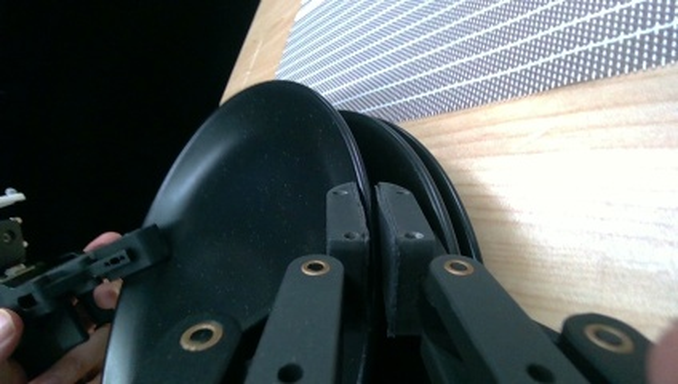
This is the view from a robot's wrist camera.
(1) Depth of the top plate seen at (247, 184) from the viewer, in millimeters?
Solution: Around 213 mm.
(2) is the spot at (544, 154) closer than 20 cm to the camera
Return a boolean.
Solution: True
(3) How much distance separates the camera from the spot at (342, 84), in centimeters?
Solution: Around 23.7 cm.
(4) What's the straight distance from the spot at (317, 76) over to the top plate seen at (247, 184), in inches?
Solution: Around 4.4 in.
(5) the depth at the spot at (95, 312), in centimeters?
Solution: Around 23.0 cm.
